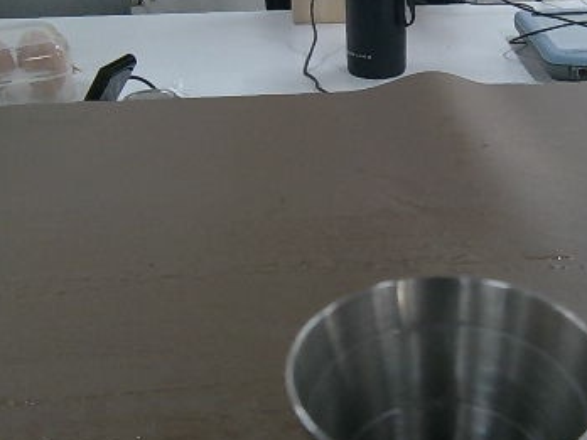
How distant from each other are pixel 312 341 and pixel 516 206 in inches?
11.39

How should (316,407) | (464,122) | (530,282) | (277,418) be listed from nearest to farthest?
(316,407) < (277,418) < (530,282) < (464,122)

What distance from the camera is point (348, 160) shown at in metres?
0.455

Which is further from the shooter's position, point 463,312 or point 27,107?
point 27,107

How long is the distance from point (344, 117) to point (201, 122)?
93 millimetres

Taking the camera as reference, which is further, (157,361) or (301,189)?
(301,189)

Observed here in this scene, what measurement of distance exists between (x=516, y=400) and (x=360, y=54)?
0.800 m

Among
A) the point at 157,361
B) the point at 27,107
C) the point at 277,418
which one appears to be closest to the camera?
the point at 277,418

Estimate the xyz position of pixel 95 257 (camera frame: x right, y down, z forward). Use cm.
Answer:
(-9.0, 1.7, 37.6)

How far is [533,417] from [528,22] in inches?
36.81

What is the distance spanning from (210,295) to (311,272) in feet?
0.148

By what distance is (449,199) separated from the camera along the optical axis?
15.90 inches

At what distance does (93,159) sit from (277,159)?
0.108 meters

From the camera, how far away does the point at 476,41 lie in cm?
101.6

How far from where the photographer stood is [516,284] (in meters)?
0.331

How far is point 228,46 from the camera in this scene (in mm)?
1043

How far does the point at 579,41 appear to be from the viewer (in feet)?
2.937

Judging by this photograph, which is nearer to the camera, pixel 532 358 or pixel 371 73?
pixel 532 358

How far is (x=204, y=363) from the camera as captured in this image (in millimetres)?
301

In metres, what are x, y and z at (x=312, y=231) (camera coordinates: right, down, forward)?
(0.010, 0.006, 0.383)

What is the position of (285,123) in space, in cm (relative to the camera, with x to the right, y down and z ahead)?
(-0.5, -6.2, 51.1)

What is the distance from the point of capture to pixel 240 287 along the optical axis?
0.344m

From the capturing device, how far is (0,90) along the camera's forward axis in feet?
2.793
